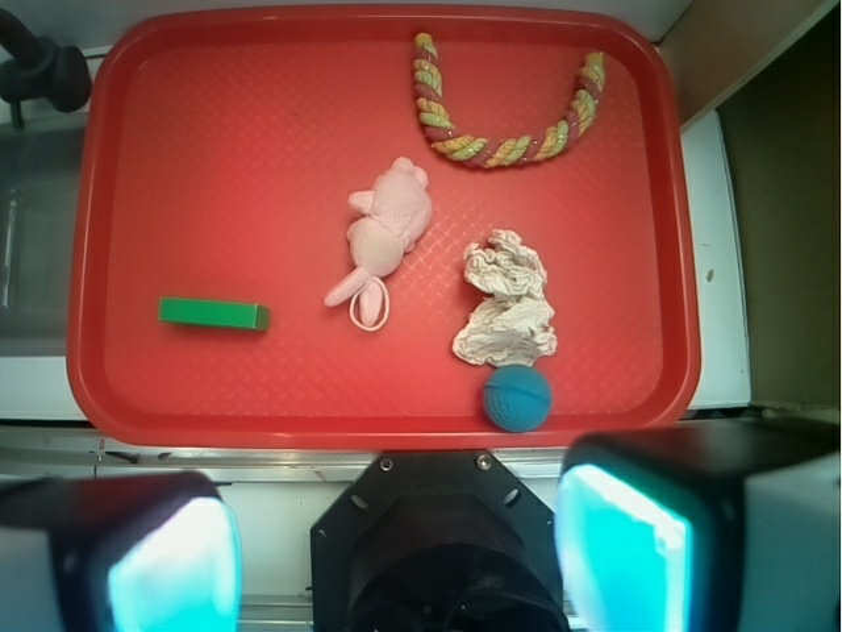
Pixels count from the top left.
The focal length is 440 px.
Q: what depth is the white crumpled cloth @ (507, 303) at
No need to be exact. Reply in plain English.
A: The camera is separated from the white crumpled cloth @ (507, 303) by 27 centimeters.
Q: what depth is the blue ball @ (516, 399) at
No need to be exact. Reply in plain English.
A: The camera is separated from the blue ball @ (516, 399) by 27 centimeters.
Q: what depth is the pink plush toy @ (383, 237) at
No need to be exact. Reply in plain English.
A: The camera is separated from the pink plush toy @ (383, 237) by 26 centimeters.
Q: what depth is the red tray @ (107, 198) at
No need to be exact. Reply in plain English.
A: The camera is separated from the red tray @ (107, 198) by 28 centimeters.
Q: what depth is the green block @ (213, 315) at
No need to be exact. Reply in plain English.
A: The camera is separated from the green block @ (213, 315) by 26 centimeters.
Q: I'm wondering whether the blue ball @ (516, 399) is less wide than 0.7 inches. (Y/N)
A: N
